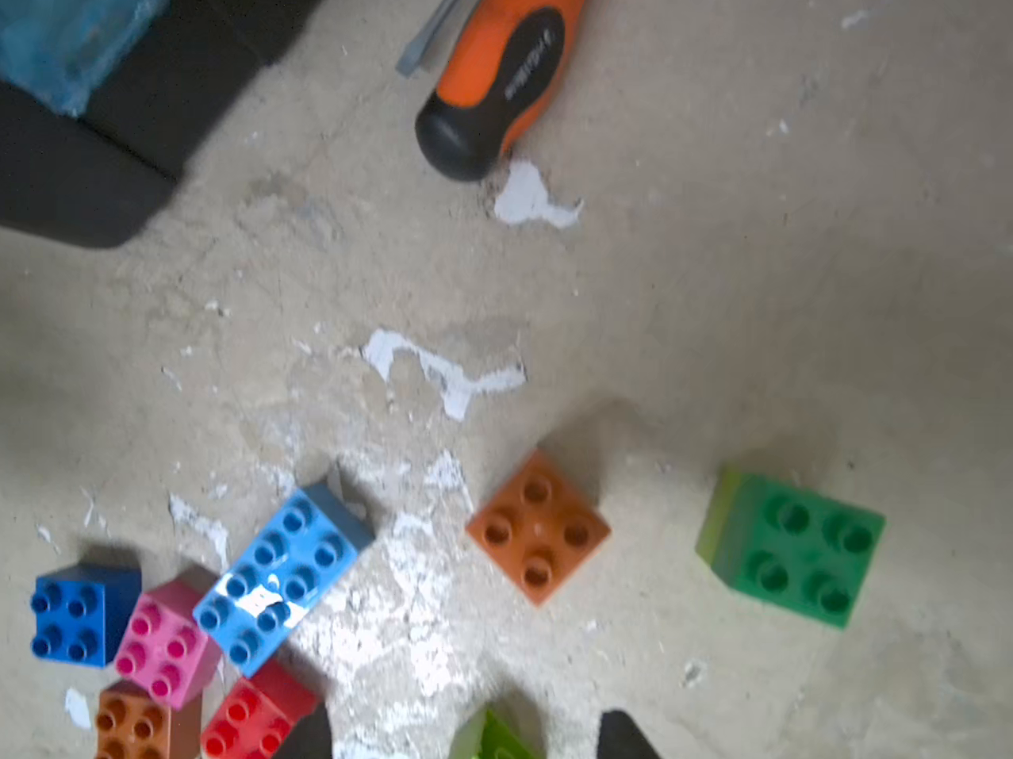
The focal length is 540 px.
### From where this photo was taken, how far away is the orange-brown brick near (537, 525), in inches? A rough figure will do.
roughly 6 inches

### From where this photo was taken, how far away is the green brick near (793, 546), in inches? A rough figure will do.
roughly 6 inches

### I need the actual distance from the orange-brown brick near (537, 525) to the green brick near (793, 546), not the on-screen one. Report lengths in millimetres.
roughly 70 millimetres

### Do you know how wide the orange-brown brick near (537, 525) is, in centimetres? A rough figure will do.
roughly 3 centimetres

